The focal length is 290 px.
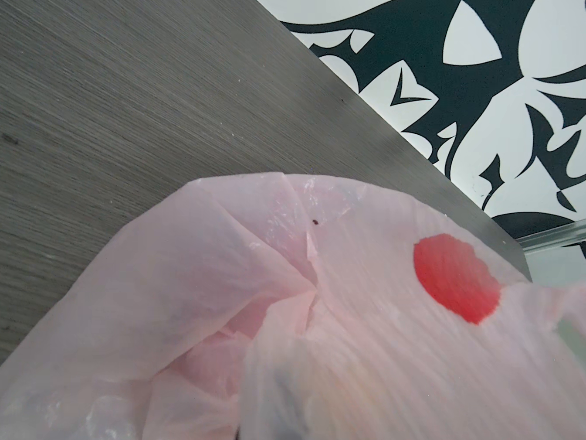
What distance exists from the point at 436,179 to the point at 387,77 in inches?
8.25

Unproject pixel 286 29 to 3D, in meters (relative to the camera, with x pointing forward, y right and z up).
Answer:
(0.429, -0.011, 0.259)

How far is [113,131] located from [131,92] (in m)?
0.042

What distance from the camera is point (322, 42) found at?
0.478 m

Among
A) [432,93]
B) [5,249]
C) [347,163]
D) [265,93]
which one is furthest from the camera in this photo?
[432,93]

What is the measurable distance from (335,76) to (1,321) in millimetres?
478

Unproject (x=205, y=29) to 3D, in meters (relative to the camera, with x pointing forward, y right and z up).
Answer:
(0.318, -0.098, 0.197)

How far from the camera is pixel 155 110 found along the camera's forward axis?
0.243m

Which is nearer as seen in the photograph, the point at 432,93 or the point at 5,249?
the point at 5,249

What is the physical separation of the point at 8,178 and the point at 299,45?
39.4cm

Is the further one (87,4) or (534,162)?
(534,162)

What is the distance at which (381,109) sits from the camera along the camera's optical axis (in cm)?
56.5

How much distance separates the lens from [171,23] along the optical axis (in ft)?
0.944

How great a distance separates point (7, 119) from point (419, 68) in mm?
543

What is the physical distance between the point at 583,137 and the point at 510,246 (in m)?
0.269

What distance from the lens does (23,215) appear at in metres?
0.159

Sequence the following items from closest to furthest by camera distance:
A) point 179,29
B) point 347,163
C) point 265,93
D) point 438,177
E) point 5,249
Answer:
point 5,249
point 179,29
point 265,93
point 347,163
point 438,177

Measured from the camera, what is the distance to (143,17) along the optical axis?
0.876 ft

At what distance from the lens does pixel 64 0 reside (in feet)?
0.725

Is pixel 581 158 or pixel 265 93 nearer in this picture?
pixel 265 93

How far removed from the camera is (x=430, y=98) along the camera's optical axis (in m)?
0.548

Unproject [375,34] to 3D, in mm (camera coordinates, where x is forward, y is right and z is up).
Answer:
(467, 126, 269)

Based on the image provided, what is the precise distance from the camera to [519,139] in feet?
1.990
